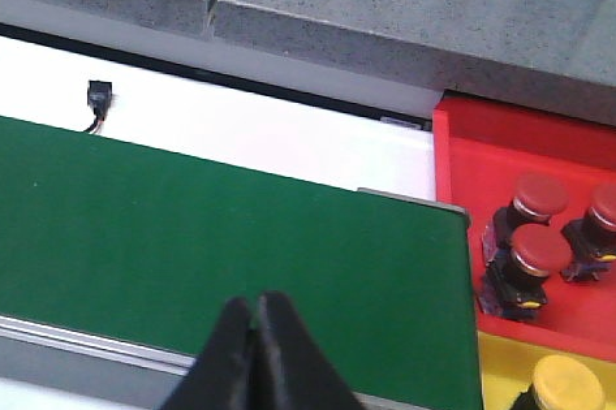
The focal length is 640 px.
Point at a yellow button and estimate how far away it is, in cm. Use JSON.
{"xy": [567, 388], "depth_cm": 34.4}
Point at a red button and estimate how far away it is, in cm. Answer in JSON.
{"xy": [538, 245], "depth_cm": 41.5}
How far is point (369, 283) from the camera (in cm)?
38.7
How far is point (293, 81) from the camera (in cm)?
60.6
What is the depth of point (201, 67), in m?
0.615
